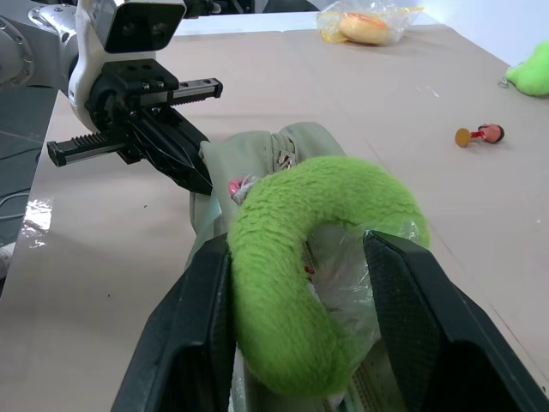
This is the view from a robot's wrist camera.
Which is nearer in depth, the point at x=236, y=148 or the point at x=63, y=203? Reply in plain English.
The point at x=236, y=148 is nearer the lens.
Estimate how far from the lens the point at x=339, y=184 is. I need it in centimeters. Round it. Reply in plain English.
9 cm.
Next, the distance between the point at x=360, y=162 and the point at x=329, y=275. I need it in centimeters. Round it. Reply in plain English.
Roughly 3 cm in a straight line.
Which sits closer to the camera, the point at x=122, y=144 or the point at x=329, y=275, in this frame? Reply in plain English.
The closer one is the point at x=329, y=275.
